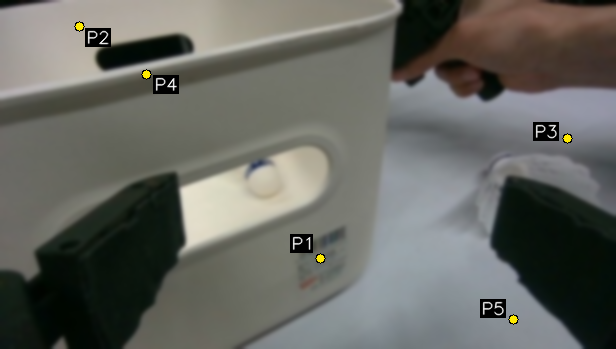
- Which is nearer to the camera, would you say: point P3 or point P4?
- Point P4
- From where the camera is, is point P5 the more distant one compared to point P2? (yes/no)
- No
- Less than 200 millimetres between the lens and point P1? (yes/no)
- Yes
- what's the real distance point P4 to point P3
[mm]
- About 370 millimetres
